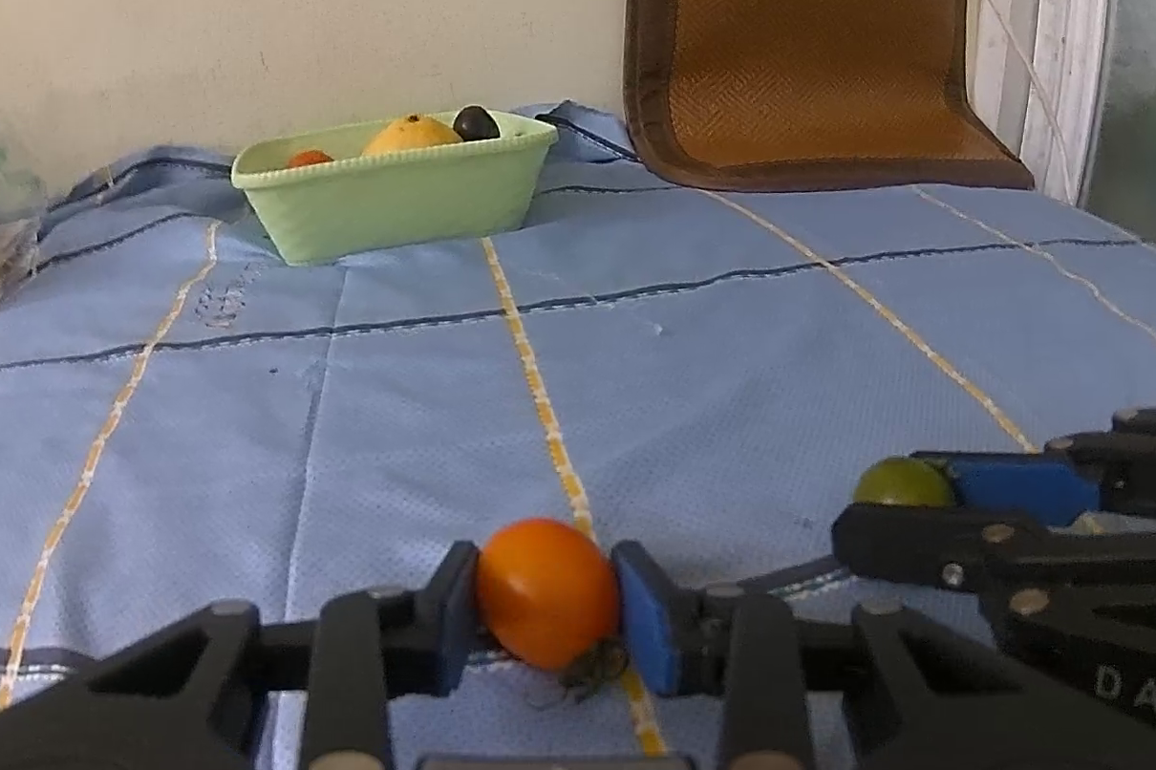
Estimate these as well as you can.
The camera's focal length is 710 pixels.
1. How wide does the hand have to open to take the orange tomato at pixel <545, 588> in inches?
1.1 inches
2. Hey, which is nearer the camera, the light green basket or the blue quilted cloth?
the blue quilted cloth
